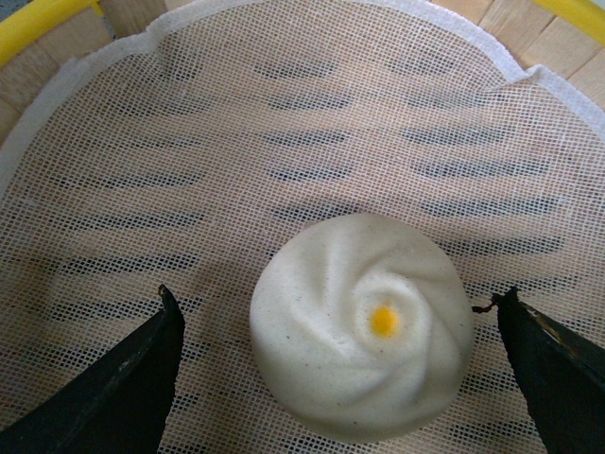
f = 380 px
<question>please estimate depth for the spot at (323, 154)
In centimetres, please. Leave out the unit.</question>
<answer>12.7</answer>
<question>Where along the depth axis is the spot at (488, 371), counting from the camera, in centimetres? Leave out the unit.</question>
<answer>11.0</answer>
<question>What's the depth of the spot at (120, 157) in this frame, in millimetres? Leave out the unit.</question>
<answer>120</answer>
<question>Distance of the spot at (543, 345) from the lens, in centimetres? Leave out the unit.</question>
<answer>8.0</answer>
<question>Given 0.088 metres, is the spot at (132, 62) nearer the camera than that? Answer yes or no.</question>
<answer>No.</answer>
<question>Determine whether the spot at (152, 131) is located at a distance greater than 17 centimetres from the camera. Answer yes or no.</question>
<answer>No.</answer>
